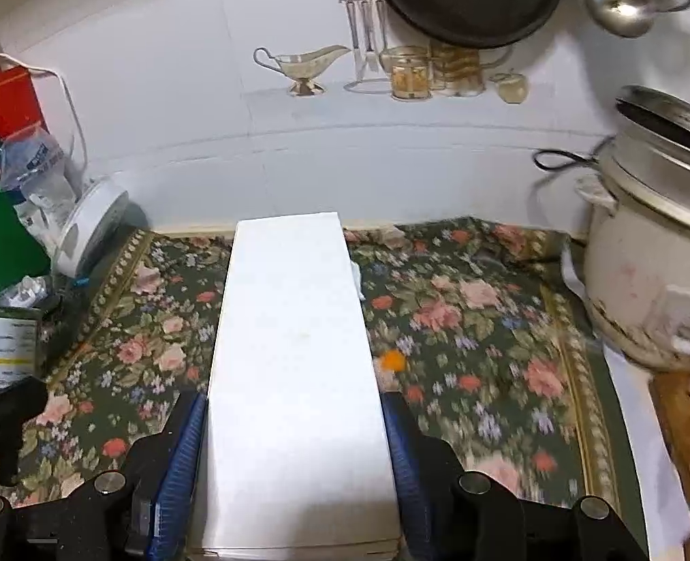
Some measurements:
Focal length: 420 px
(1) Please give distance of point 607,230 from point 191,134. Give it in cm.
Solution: 59.1
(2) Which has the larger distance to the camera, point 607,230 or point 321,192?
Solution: point 321,192
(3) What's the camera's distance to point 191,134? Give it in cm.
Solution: 59.5
